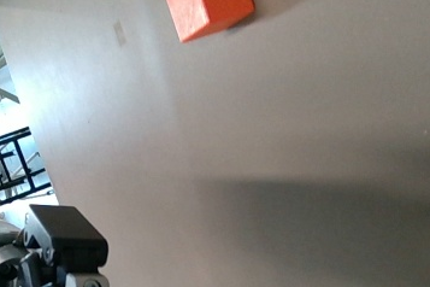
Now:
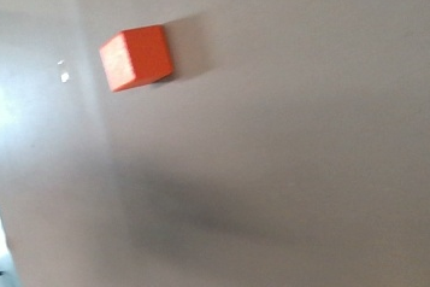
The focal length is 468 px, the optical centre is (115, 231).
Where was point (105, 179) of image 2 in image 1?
[172, 149]
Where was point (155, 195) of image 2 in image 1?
[234, 162]
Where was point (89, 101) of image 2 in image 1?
[151, 63]
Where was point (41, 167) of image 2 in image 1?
[100, 143]
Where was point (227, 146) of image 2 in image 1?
[328, 93]
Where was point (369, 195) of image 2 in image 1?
out of view
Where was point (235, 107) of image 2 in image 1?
[340, 42]
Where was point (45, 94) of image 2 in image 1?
[100, 62]
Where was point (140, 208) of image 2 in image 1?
[215, 178]
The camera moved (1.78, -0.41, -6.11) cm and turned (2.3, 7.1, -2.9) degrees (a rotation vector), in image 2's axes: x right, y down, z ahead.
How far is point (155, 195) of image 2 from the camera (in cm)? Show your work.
Match in image 1: (234, 162)
Lens distortion: small
With the camera's turn undone = (234, 162) rotated by (-2.3, -7.1, 2.9) degrees = (176, 187)
Disparity in x = 176 - 155 = 21 px
Pixels from centre = 176 - 115 = 61 px
Depth = (focal length * move right - pixels from centre * move ahead) / disparity = (468 * 1.78 - 61 * (-6.11)) / 21 = (833.04 - (-372.71)) / 21 = 1205.75 / 21 = 57.4 cm
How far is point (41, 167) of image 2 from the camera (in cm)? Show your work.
Match in image 1: (100, 143)
Lens distortion: small
With the camera's turn undone = (100, 143) rotated by (-2.3, -7.1, 2.9) degrees = (46, 159)
Disparity in y = 159 - 167 = -8 px, too small to triangulate
Depth: about 89.4 cm
